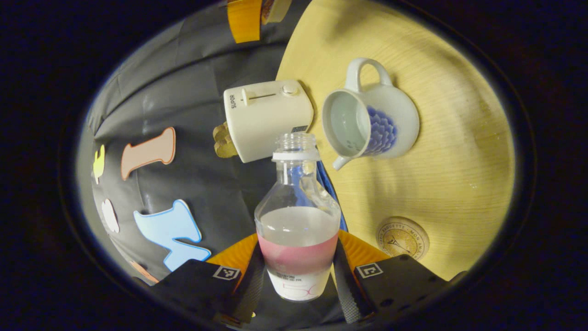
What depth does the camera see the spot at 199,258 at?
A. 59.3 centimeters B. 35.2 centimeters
B
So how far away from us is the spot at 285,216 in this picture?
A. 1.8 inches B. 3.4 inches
B
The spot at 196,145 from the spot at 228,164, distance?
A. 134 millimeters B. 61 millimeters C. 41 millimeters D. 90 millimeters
A
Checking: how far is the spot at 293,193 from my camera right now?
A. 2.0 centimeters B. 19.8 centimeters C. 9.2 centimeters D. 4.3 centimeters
C
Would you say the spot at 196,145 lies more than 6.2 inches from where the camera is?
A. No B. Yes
B
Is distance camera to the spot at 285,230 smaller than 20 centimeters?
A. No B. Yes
B
